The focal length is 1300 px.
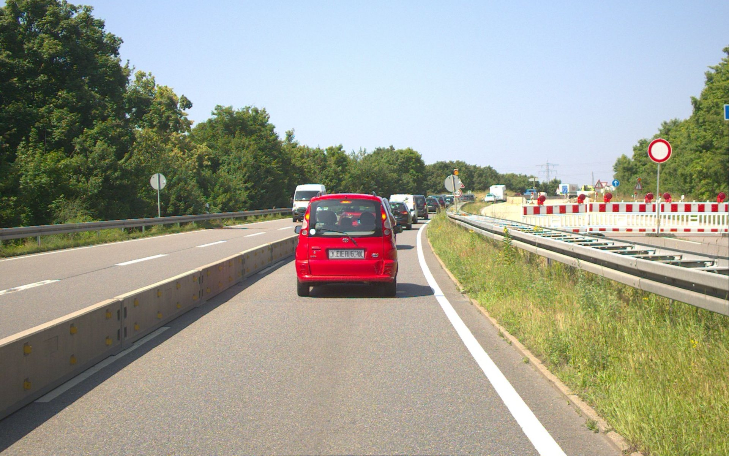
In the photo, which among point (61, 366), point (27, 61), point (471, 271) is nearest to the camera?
point (61, 366)

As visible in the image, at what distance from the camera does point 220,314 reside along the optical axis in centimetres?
1759

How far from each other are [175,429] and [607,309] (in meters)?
5.96

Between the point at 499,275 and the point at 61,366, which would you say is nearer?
the point at 61,366

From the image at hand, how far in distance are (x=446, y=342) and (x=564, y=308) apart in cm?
149

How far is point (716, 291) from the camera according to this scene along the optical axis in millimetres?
10050

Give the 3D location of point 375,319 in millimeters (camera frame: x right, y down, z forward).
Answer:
(178, 1241, 16868)

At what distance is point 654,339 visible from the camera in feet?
34.2

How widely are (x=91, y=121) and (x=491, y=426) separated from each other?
5735 centimetres

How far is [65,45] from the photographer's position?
63.7 metres

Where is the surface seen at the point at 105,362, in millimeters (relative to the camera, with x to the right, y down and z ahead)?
(-2360, 1273, 11980)

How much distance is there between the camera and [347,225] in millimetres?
20521

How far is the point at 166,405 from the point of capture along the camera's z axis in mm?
9726

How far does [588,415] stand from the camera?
915 cm

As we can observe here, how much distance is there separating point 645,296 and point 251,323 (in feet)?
17.6

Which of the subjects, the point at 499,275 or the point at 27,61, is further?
the point at 27,61

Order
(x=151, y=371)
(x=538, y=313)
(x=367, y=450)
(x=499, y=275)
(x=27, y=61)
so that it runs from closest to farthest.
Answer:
(x=367, y=450) < (x=151, y=371) < (x=538, y=313) < (x=499, y=275) < (x=27, y=61)

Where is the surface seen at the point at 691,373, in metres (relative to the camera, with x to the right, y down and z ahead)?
(2.28, 1.03, 8.97)

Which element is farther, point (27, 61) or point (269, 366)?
point (27, 61)

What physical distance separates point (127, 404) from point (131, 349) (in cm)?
319

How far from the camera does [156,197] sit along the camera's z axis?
68.4m

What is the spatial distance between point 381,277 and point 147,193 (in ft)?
174

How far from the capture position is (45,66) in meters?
66.5
